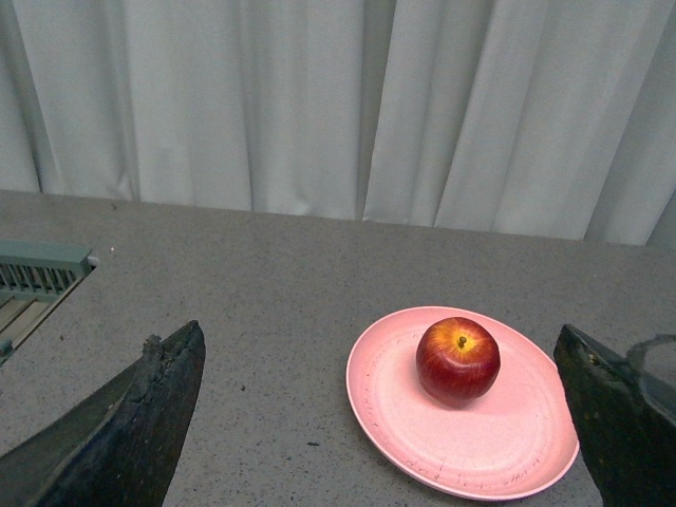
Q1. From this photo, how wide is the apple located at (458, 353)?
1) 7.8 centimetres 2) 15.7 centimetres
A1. 1)

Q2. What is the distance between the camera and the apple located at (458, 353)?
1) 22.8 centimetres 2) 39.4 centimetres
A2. 2)

